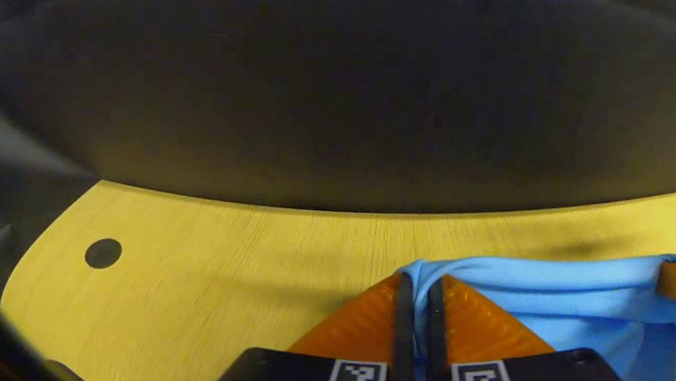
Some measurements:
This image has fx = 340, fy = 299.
Input: Could you tell me how far apart pixel (442, 22) and pixel (206, 239) really are in mm? A rough figure will do.
Output: 300 millimeters
Input: Check whether the distance from the camera to pixel (663, 168) is below 100 millimeters. Write 1 for yes and 0 for no.
Output: 0
Input: At what distance from the camera does pixel (635, 248) appear in mm? A rough figure will do.
Output: 226 millimeters
Input: Camera distance of pixel (206, 239) in mm? A rough figure will do.
Output: 317 millimeters
Input: depth check: pixel (503, 144) vs pixel (435, 94), which is farther
Output: Pixel (503, 144)
Input: Which is the more faraway one, pixel (442, 22) or pixel (619, 148)?
Output: Pixel (619, 148)
Input: How far from pixel (635, 248) is pixel (619, 148) in mm? A rough figure will do.
Output: 124 millimeters
